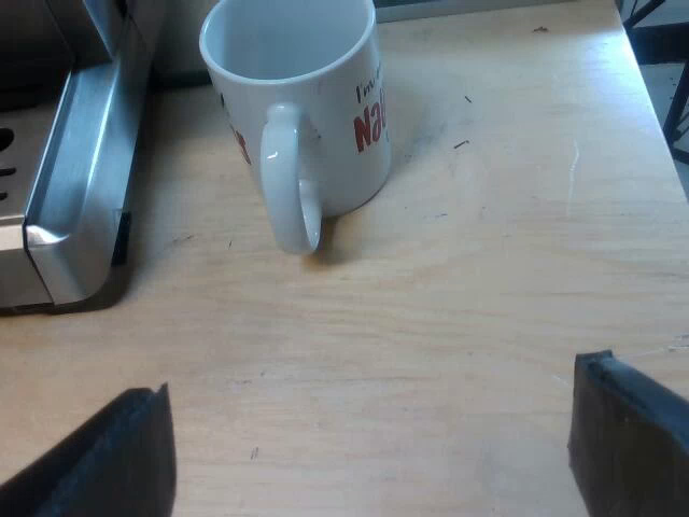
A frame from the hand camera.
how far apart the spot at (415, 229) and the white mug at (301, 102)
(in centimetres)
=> Roughly 9.5 centimeters.
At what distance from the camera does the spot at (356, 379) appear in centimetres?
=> Roughly 30.1 centimeters.
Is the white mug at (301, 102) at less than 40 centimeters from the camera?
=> Yes
